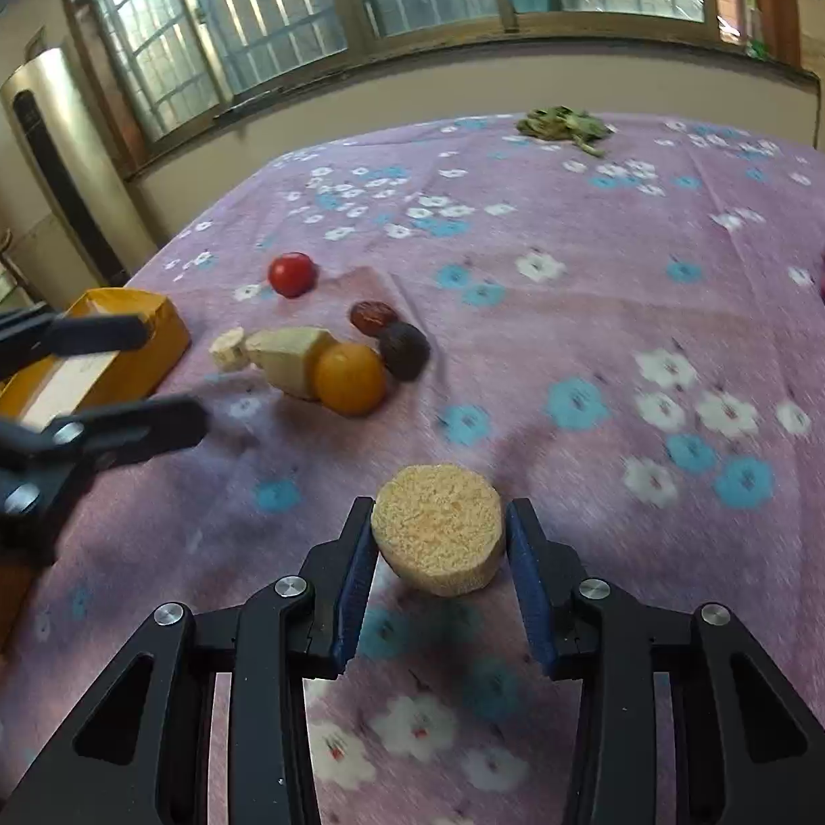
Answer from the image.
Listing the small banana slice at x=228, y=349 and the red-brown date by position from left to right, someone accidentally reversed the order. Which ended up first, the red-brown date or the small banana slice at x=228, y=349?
the red-brown date
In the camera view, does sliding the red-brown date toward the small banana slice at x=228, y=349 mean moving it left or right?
left
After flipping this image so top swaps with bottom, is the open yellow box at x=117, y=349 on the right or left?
left
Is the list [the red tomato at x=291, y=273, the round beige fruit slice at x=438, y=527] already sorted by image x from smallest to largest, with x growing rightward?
yes
